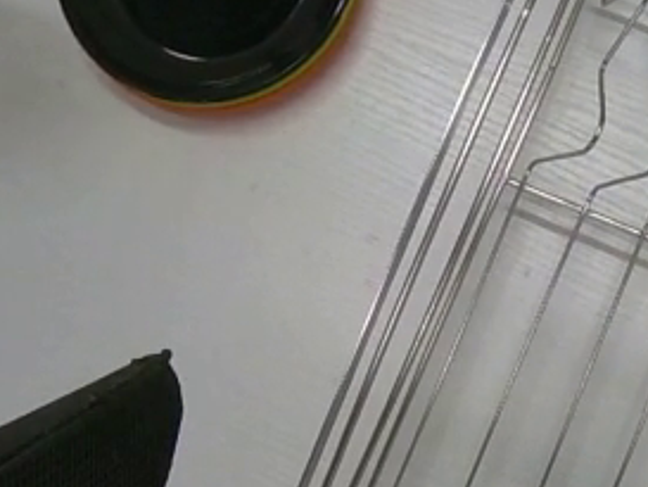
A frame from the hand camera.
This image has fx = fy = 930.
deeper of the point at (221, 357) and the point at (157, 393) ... the point at (221, 357)
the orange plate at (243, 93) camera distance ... 46 cm
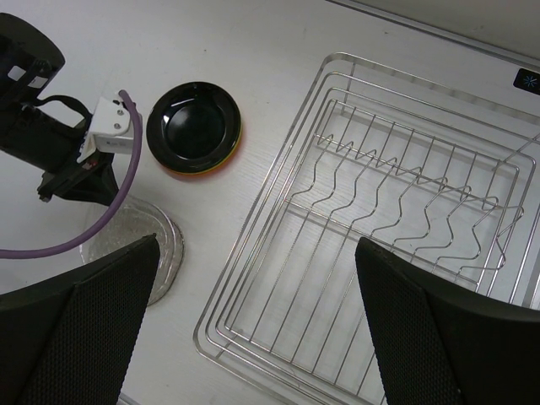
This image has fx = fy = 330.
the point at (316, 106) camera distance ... 52 cm
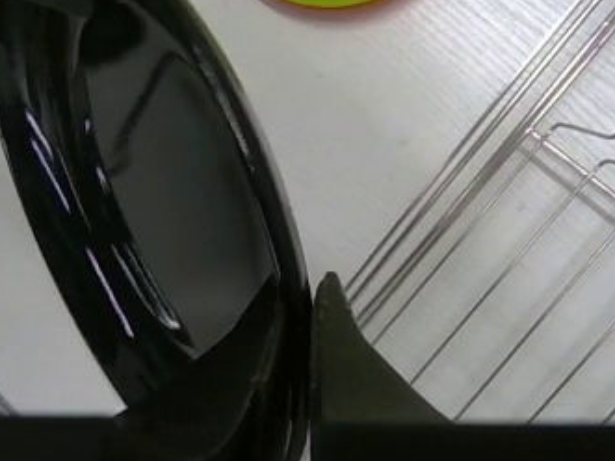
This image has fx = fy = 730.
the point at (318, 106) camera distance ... 44 cm
